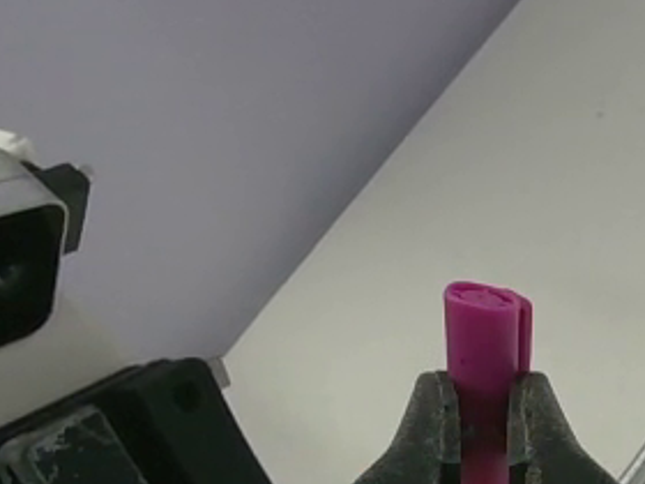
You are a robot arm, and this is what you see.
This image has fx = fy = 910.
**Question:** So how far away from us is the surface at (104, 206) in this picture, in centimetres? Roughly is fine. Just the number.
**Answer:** 79

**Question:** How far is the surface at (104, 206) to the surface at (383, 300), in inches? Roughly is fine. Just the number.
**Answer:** 10

